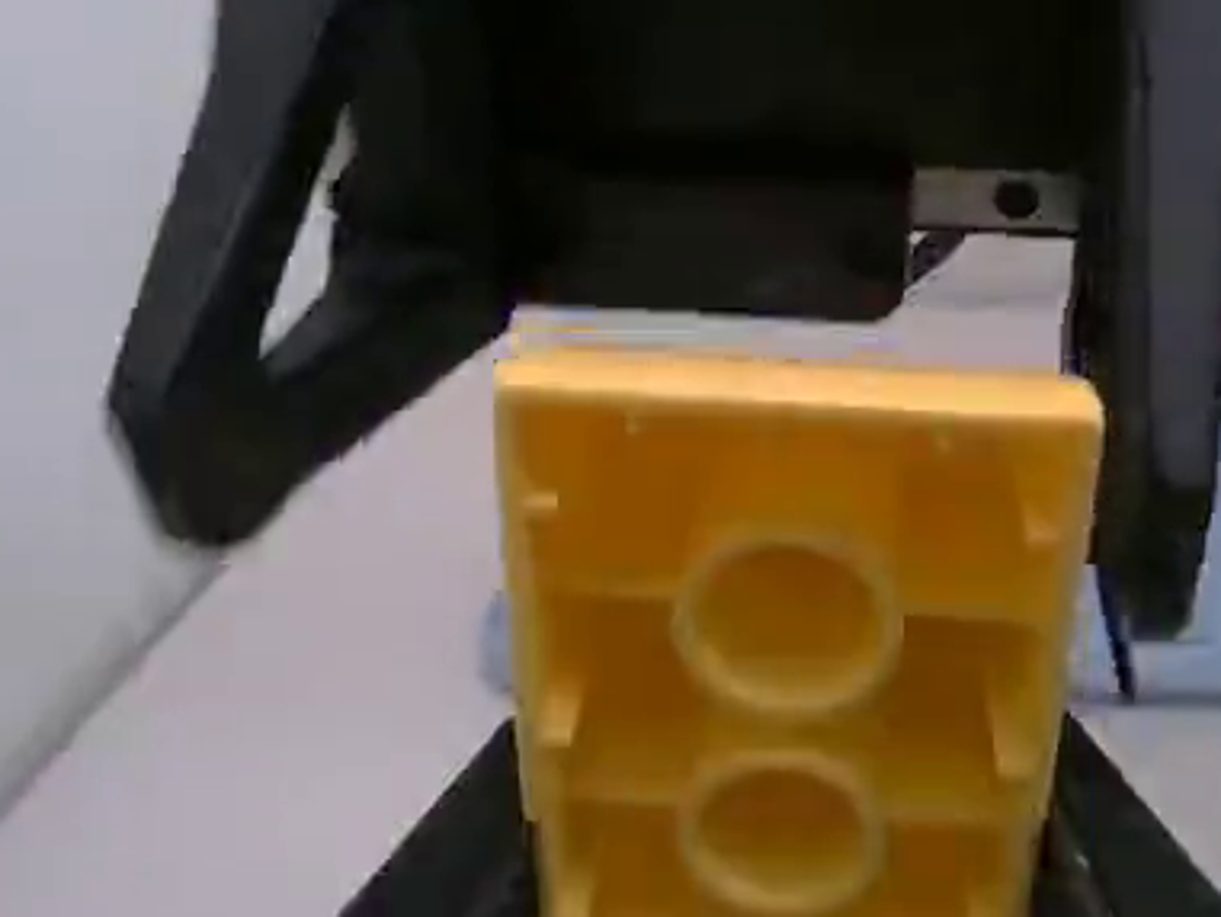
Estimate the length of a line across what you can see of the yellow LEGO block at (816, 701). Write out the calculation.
Actual size ~ 3.1 cm
Edges: (521, 684), (1059, 716)
Apparent size = sqrt((1059 - 521)**2 + (716 - 684)**2) = 539 px
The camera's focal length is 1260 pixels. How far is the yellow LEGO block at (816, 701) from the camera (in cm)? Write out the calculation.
Depth = focal length * actual size / apparent size = 1260 * 3.1 / 539 = 7.2 cm
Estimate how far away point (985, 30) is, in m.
0.143
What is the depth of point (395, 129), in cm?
13.8
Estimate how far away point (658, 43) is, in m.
0.149
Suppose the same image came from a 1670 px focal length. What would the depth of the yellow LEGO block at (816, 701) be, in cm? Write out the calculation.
Depth = focal length * actual size / apparent size = 1670 * 3.1 / 539 = 9.6 cm
